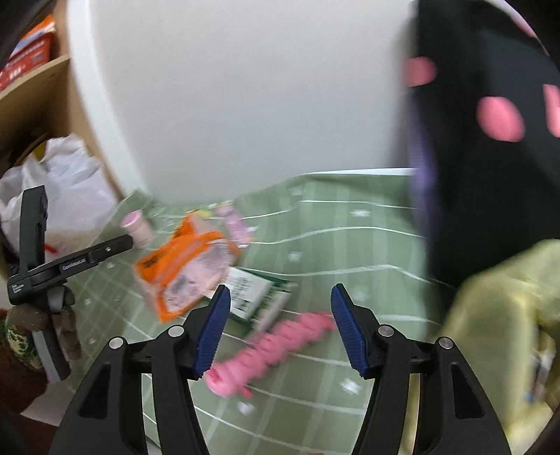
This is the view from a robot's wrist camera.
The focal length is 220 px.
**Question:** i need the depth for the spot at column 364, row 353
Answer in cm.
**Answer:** 6.6

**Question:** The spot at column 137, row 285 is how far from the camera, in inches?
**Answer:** 12.2

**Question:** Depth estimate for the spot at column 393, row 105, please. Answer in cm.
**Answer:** 20.2

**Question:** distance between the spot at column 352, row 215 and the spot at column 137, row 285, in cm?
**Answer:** 35.6

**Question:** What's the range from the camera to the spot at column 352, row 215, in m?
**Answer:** 0.247

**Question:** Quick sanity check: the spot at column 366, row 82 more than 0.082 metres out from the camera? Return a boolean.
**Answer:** True

